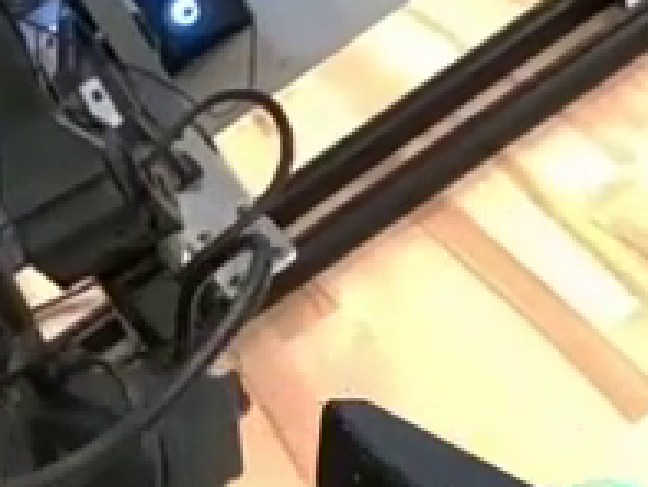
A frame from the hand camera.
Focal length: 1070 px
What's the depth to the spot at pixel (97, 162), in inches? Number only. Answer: 21.8
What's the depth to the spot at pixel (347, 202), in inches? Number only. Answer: 27.2
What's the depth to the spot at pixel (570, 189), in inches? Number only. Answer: 25.7
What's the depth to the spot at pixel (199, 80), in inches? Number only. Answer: 97.5
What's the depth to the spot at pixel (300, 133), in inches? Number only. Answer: 30.5
